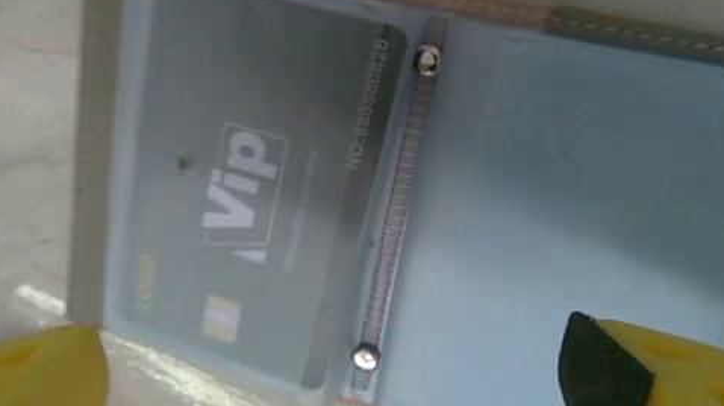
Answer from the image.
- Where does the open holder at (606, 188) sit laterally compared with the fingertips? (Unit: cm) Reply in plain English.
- The lateral offset of the open holder at (606, 188) from the gripper fingertips is 5.5 cm right.
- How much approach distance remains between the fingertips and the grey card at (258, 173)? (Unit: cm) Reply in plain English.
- The along-axis distance from the fingertips to the grey card at (258, 173) works out to 4.3 cm.
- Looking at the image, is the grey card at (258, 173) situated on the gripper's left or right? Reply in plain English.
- Compared with the jaws, the grey card at (258, 173) is off to the left.
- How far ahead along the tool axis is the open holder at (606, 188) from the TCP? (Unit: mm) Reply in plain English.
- Projected onto the approach axis, the distance from the fingertips to the open holder at (606, 188) comes to 35 mm.
